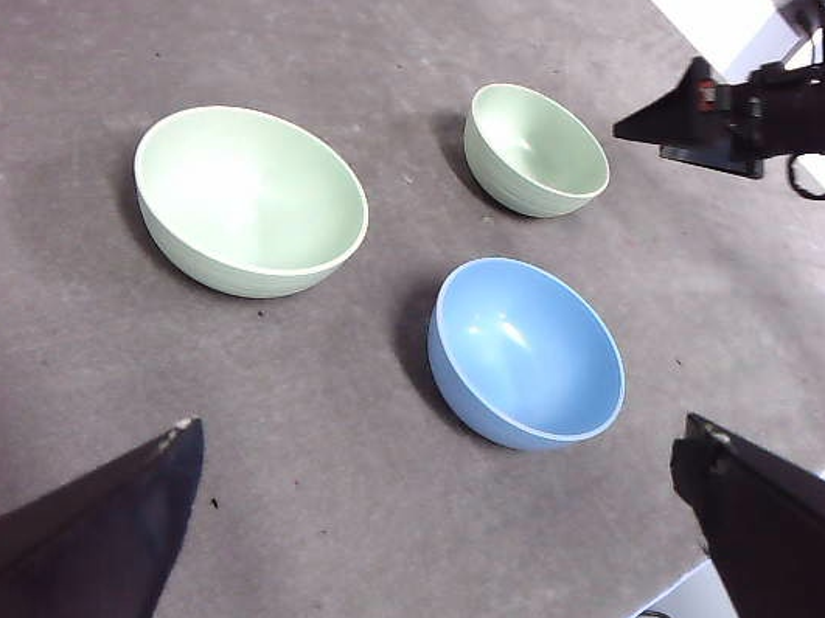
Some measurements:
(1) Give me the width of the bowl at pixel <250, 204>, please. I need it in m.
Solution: 0.137 meters
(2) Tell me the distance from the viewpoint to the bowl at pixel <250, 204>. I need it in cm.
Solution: 47.2 centimeters
